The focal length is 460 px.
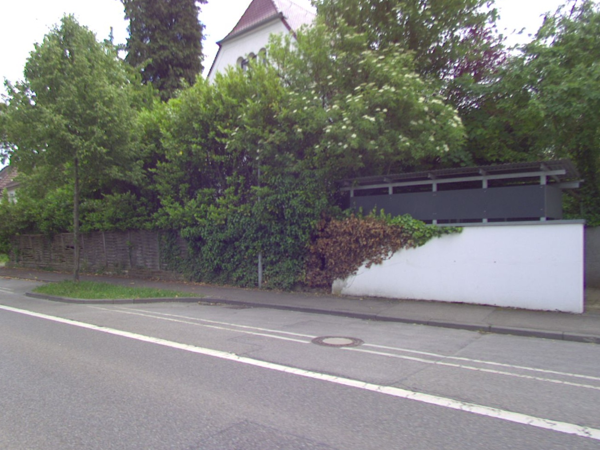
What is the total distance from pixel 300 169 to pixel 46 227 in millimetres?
14284

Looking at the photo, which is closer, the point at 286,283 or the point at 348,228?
the point at 348,228

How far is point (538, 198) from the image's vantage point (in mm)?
9287

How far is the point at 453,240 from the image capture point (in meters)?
9.86

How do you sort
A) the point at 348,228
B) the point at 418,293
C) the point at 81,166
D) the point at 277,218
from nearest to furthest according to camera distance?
the point at 418,293
the point at 348,228
the point at 277,218
the point at 81,166

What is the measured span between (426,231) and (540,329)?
10.2 feet

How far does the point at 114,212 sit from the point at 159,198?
2.35 meters

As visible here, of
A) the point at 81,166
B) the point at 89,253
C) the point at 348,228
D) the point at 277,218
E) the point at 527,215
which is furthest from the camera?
the point at 89,253

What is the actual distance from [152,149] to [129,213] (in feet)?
9.52

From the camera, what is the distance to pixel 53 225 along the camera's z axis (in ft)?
64.4

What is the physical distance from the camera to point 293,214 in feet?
38.0

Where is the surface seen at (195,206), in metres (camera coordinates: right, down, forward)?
(-3.18, -0.56, 13.75)

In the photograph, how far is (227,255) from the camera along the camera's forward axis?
1328cm

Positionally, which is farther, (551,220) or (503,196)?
(551,220)

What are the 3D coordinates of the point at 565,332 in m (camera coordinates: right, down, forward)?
(3.94, 1.57, 7.35)

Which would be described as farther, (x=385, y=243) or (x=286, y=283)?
(x=286, y=283)

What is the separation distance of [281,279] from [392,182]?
3.72m

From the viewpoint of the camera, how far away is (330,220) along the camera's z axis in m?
11.7

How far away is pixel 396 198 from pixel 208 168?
7.13m

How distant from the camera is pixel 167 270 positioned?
50.8 feet

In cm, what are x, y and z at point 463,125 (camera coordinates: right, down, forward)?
(349, -207, 1041)

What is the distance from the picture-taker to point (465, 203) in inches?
394

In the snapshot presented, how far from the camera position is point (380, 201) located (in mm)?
11120
